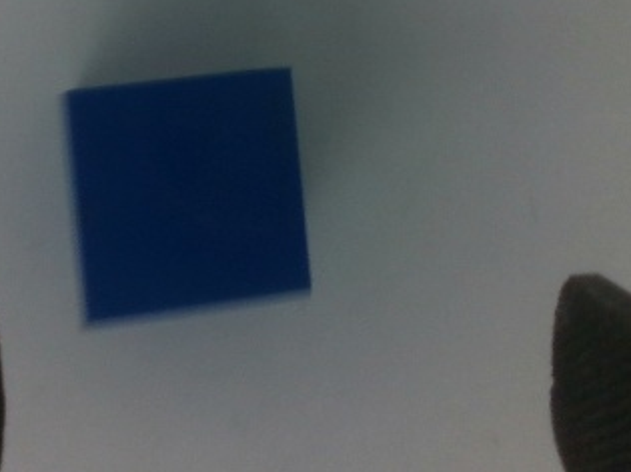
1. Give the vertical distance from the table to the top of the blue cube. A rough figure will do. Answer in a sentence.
Its top is 5 centimeters up.
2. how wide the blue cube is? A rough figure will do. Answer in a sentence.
I'd say 5 centimeters.
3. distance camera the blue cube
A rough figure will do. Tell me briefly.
20 centimeters or so.
